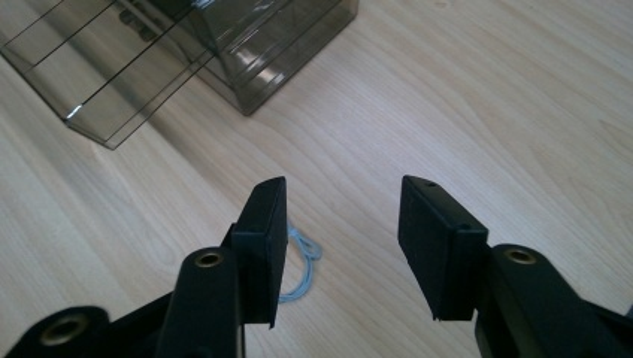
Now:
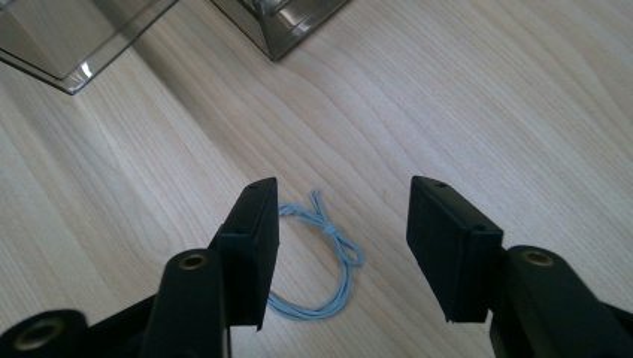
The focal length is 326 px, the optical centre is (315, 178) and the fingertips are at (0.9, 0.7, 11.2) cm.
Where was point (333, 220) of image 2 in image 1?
[296, 227]
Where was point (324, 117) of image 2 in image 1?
[285, 153]
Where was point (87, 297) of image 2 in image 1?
[111, 304]
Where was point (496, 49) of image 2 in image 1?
[405, 97]
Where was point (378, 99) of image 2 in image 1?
[324, 137]
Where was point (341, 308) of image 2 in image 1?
[305, 291]
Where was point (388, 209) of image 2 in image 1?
[337, 216]
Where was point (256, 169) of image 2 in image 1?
[237, 195]
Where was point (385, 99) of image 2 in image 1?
[329, 137]
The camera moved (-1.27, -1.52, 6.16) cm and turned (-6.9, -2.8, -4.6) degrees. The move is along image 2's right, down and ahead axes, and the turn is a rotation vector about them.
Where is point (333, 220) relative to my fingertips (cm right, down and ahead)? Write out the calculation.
Match in image 1: (296, 227)
Lens distortion: small
Without the rotation = (296, 227) rotated by (6.9, 2.8, 4.6) degrees = (310, 186)
Shift in y = 186 - 220 = -34 px
Pixels from centre = 186 - 178 = 8 px
Depth = (focal length * move down - pixels from centre * move ahead) / shift = (326 * (-1.52) - 8 * 6.16) / (-34) = (-495.52 - 49.28) / (-34) = -544.8 / (-34) = 16.0 cm
Right of the camera = (x - centre x) * depth / focal length = (333 - 315) * 16.0 / 326 = 0.9 cm
Down from the camera = (y - centre y) * depth / focal length = (220 - 178) * 16.0 / 326 = 2.1 cm
Offset = (right, down, depth) - fingertips = (0.9, 2.1, 16.0) - (0.9, 0.7, 11.2) = (0.0, 1.4, 4.8) cm
Would closing now pinch that exact spot? no
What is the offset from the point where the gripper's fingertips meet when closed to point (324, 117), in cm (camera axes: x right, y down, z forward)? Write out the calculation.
Match in image 1: (285, 153)
Lens distortion: small
Without the rotation = (285, 153) rotated by (6.9, 2.8, 4.6) degrees = (304, 111)
Shift in x = 304 - 324 = -20 px
Pixels from centre = 304 - 315 = -11 px
Depth = (focal length * move right - pixels from centre * move ahead) / shift = (326 * (-1.27) - (-11) * 6.16) / (-20) = (-414.02 - (-67.76)) / (-20) = -346.26 / (-20) = 17.3 cm
Right of the camera = (x - centre x) * depth / focal length = (324 - 315) * 17.3 / 326 = 0.5 cm
Down from the camera = (y - centre y) * depth / focal length = (117 - 178) * 17.3 / 326 = -3.2 cm
Offset = (right, down, depth) - fingertips = (0.5, -3.2, 17.3) - (0.9, 0.7, 11.2) = (-0.4, -3.9, 6.1) cm
Would closing now pinch that exact spot? no
